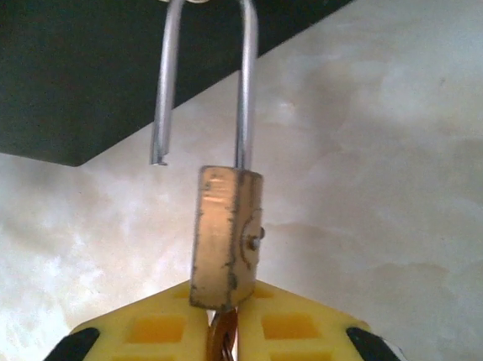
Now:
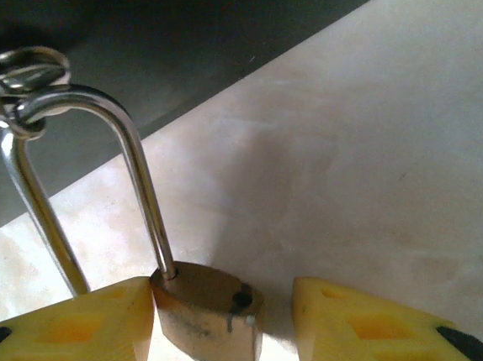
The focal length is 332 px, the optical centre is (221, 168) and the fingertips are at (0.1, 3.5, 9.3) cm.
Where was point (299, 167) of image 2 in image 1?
[357, 84]
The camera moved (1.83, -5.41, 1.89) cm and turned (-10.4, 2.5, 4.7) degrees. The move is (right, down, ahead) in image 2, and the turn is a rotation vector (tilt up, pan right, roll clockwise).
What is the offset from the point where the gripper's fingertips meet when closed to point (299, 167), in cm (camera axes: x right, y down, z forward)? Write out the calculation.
Match in image 1: (357, 84)
Lens distortion: small
With the camera's turn undone = (357, 84) rotated by (10.4, -2.5, -4.7) degrees = (339, 7)
Shift in y = 7 - 167 = -160 px
Pixels from centre = 7 - 168 = -161 px
Depth = (focal length · move down - pixels from centre · move ahead) / shift = (332 · (-5.41) - (-161) · 1.89) / (-160) = (-1796.12 - (-304.29)) / (-160) = -1491.83 / (-160) = 9.3 cm
Right of the camera = (x - centre x) · depth / focal length = (299 - 221) · 9.3 / 332 = 2.2 cm
Down from the camera = (y - centre y) · depth / focal length = (167 - 168) · 9.3 / 332 = 0.0 cm
From the fingertips = (right, down, depth) - fingertips = (2.2, 0.0, 9.3) - (0.1, 3.5, 9.3) = (2.1, -3.5, 0.0) cm
Between the fingers? no
